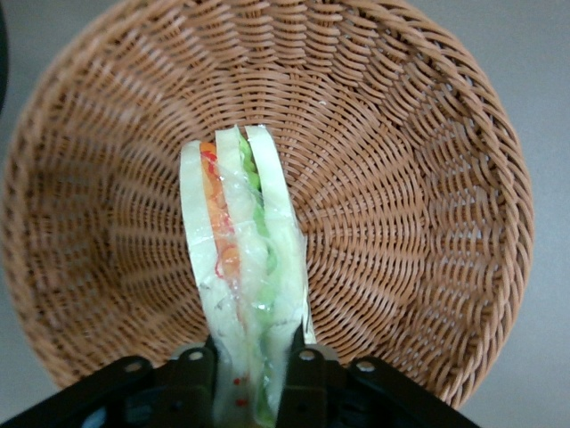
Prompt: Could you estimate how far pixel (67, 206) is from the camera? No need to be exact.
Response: 211 mm

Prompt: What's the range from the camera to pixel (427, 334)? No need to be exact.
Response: 217 mm

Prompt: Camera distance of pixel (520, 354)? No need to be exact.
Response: 254 mm

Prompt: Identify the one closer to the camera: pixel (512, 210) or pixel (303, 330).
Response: Pixel (303, 330)

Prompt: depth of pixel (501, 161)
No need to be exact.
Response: 175 mm

